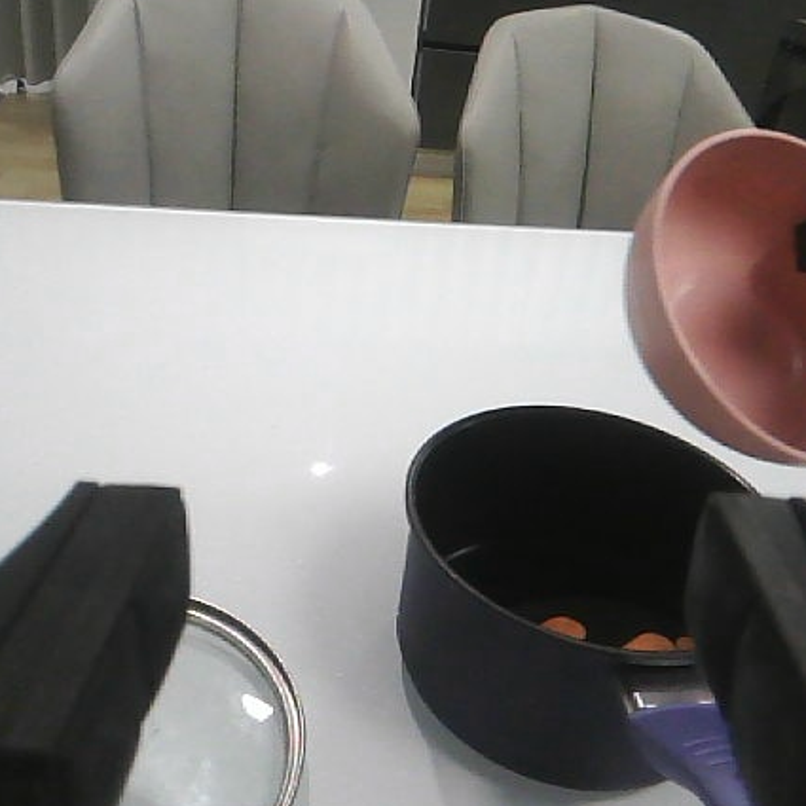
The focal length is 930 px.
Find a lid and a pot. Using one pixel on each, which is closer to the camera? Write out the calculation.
Lid: pixel (217, 767), depth ≈ 37.2 cm
Pot: pixel (549, 511), depth ≈ 49.8 cm
Compare the depths: 37.2 < 49.8
Closer to the camera: lid
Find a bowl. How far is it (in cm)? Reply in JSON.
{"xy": [803, 368], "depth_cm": 39.3}
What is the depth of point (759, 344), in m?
0.398
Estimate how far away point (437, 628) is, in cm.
38.0
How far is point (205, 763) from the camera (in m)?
0.373
